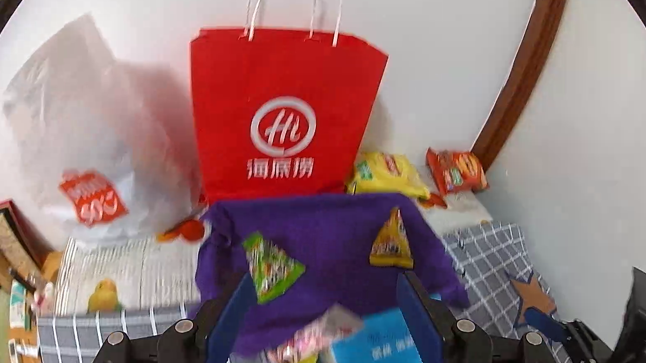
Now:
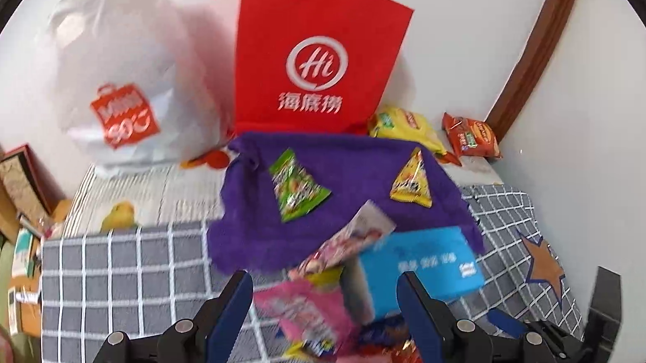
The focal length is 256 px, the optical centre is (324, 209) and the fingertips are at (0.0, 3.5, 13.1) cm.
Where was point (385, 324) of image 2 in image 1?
out of view
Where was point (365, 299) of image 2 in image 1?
out of view
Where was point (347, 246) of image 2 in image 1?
[319, 341]
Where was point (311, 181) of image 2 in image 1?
[284, 258]
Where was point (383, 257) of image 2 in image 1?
[355, 346]
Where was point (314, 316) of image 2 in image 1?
out of view
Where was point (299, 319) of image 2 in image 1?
out of view
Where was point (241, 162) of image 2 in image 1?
[212, 244]
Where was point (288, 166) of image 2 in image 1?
[258, 250]
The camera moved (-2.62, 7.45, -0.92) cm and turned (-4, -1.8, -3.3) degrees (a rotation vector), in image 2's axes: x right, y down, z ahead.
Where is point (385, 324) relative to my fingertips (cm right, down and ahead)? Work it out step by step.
In image 1: out of view, so can't triangulate
Depth ≈ 21.6 cm
Right of the camera ≈ 5.7 cm
Down from the camera ≈ 10.7 cm
From the fingertips = (right, down, depth) - fingertips = (5.7, 10.7, 21.6) - (0.0, 3.5, 13.1) = (5.7, 7.2, 8.5) cm
Is that point where the fingertips would close? no
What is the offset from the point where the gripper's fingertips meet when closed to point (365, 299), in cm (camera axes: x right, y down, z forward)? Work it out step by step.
In image 1: out of view, so can't triangulate
Depth ≈ 22.3 cm
Right of the camera ≈ 3.8 cm
Down from the camera ≈ 8.3 cm
From the fingertips = (right, down, depth) - fingertips = (3.8, 8.3, 22.3) - (0.0, 3.5, 13.1) = (3.8, 4.8, 9.2) cm
Is that point where the fingertips would close? no
